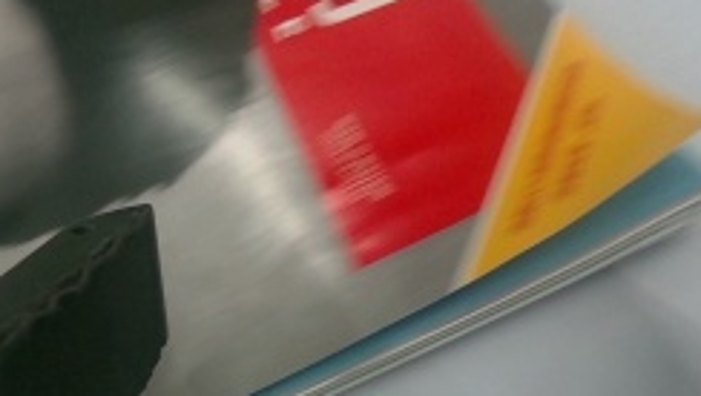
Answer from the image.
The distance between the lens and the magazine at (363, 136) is 13 centimetres.
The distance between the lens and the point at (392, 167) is 13 centimetres.
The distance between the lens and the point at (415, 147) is 13 centimetres.
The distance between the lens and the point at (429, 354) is 11 centimetres.
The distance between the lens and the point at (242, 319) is 11 centimetres.
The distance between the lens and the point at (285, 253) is 12 centimetres.
